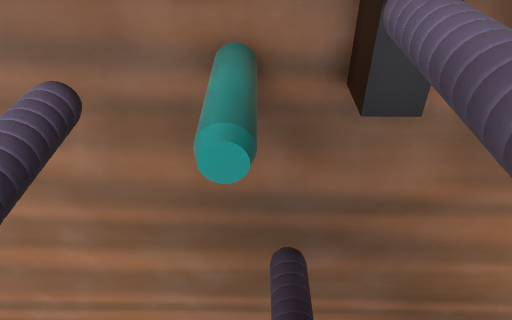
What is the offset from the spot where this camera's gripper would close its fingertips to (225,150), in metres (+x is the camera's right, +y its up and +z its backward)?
(-0.006, -0.006, 0.032)

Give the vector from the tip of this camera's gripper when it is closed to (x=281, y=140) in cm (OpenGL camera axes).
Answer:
(1.6, 0.2, -5.9)

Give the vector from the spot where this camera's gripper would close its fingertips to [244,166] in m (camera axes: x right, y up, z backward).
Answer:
(-0.001, -0.010, 0.028)

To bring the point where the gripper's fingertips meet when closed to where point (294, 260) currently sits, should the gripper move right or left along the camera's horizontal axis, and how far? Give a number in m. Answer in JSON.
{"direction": "right", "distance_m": 0.019}

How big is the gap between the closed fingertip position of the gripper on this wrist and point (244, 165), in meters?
0.030

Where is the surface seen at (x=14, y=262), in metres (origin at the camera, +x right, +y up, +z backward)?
(-0.168, -0.071, -0.261)

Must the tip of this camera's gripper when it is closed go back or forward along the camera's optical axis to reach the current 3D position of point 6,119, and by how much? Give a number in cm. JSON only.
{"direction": "back", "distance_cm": 3.9}

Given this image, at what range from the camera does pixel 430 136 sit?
0.198 meters

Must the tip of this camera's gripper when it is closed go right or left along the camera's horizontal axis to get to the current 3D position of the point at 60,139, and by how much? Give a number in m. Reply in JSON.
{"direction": "left", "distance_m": 0.056}

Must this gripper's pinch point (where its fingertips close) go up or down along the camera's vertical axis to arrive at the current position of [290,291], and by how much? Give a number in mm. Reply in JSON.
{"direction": "down", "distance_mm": 62}

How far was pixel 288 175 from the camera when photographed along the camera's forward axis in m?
0.214

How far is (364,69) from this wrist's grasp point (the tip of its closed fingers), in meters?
0.055

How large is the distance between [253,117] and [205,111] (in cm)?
1.6

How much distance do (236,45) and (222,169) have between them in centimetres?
7.5

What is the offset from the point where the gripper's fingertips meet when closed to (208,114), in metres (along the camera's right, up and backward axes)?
(-0.013, 0.006, 0.021)

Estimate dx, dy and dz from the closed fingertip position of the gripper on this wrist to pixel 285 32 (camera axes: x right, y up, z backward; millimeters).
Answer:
(15, 48, -25)

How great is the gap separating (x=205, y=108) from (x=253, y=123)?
17mm

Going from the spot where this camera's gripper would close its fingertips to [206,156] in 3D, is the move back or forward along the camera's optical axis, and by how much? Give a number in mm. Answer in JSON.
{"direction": "back", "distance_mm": 30}

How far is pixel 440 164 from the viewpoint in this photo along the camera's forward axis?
0.209 metres

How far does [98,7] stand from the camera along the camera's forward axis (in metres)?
0.160
